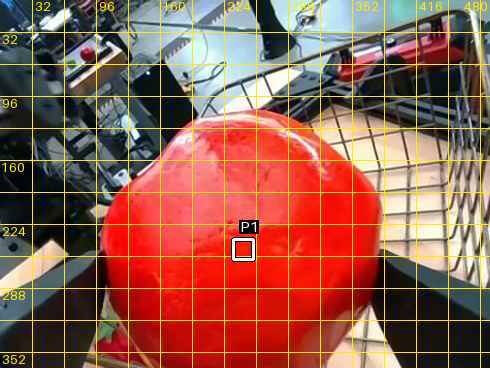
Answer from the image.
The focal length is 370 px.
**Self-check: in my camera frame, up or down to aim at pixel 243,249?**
Up

